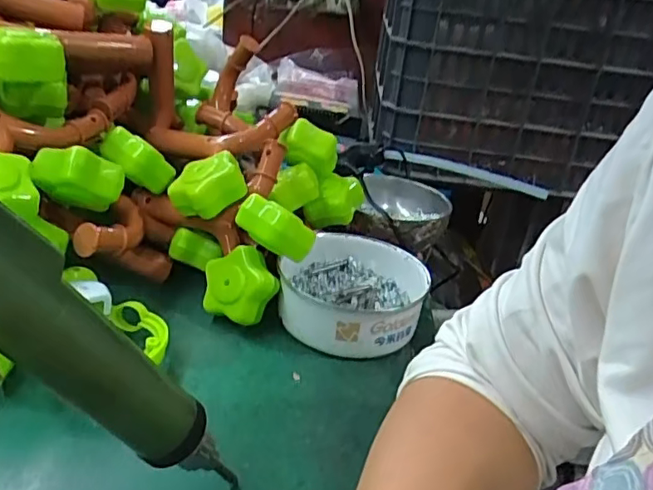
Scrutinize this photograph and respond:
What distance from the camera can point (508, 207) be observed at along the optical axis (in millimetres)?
1118

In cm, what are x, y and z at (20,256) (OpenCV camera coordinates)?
(-13.2, 0.5, 24.7)

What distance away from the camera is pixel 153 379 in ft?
0.991

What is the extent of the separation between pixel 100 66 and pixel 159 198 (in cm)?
13.5

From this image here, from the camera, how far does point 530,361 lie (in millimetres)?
300

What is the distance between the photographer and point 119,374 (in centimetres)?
28.8

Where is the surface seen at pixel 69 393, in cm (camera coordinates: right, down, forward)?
(-12.5, 7.2, 27.9)

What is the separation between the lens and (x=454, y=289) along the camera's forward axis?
3.537ft

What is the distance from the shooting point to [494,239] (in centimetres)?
121.5

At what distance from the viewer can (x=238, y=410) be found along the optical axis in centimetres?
42.7

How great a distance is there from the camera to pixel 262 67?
2.935 feet

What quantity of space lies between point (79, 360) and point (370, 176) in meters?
0.503

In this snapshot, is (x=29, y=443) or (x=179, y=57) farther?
(x=179, y=57)

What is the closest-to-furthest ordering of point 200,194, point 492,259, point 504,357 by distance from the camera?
point 504,357 < point 200,194 < point 492,259

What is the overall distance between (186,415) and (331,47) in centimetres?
83.0

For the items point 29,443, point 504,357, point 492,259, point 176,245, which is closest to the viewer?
point 504,357

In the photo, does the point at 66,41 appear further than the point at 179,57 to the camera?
No

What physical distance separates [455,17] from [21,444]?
590 mm

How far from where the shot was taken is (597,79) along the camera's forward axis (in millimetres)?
685

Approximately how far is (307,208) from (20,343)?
360mm

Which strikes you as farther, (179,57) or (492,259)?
(492,259)

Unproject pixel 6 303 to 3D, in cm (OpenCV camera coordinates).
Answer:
(-13.7, 2.5, 24.6)

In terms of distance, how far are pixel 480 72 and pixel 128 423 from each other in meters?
0.560
